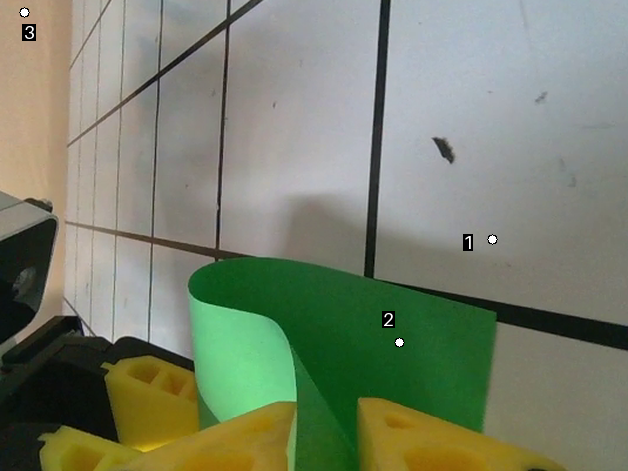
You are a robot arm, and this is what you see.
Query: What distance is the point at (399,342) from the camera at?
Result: 10.7 centimetres
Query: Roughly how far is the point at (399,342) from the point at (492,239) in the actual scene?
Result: 3.2 centimetres
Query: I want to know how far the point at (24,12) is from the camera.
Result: 64.1 centimetres
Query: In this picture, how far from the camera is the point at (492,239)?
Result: 9.3 centimetres
